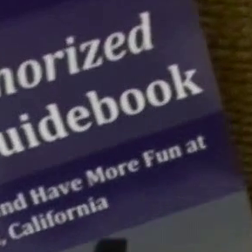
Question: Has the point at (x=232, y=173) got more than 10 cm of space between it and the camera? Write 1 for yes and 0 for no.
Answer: 1

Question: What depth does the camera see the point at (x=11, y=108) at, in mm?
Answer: I'd estimate 194 mm.

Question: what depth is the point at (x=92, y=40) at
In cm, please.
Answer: About 19.3 cm from the camera.

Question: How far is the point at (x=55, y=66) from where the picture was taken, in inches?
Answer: Maybe 7.6 in.

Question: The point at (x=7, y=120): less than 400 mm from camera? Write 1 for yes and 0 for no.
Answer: 1

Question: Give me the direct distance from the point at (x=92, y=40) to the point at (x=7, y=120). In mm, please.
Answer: I get 35 mm.

